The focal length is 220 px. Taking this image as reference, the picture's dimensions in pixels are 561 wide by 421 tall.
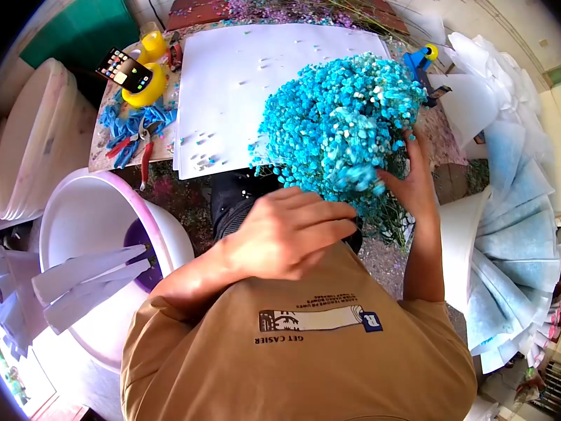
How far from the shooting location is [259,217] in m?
0.226

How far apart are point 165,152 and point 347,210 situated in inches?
17.36

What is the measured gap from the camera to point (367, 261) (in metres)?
1.139

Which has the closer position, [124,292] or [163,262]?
[163,262]

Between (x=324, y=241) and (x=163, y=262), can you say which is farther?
(x=163, y=262)

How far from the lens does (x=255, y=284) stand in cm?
27.2

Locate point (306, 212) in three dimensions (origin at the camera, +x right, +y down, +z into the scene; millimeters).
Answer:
(24, 2, 203)

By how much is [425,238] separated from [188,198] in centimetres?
94.1

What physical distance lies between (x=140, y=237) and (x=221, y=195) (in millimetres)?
801

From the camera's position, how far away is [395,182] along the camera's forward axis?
298mm

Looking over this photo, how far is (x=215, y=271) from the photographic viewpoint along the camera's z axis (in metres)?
0.250

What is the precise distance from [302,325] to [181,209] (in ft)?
2.951

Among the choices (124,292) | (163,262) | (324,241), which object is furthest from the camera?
(124,292)

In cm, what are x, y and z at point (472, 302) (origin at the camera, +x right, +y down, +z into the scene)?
(75.9, 35.8, 54.1)

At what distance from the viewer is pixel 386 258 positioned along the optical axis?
1.169 metres

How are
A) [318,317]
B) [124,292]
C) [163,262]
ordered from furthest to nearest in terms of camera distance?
[124,292], [163,262], [318,317]

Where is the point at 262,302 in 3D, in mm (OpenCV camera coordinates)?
(-22, 108, 241)

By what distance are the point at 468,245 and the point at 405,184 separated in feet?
2.030

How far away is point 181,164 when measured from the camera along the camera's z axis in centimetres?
43.8

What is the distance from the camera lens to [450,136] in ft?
1.740

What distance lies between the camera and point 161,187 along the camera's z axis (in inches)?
35.78

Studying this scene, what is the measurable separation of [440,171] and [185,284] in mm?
1672
